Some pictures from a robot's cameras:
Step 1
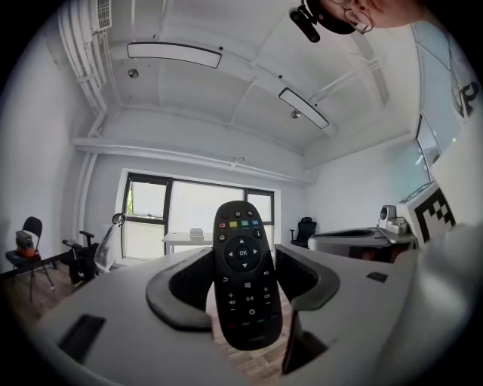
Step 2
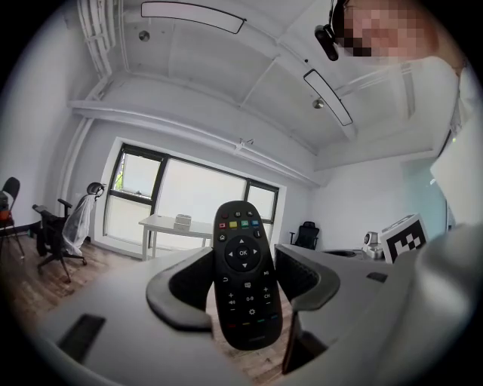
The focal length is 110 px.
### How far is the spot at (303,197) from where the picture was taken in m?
2.93 m

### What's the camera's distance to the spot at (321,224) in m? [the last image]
2.50 m

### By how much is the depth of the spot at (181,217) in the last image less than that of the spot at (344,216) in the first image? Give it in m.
0.85 m

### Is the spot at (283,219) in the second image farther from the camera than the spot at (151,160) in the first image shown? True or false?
true

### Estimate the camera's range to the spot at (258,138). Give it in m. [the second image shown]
2.17 m

